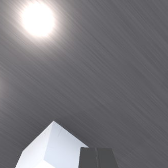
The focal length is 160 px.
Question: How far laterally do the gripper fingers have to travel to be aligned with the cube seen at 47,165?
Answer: 0.029 meters to the left to line up with the cube seen at 47,165.

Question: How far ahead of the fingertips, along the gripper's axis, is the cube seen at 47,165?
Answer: The cube seen at 47,165 is 0.008 meters ahead.

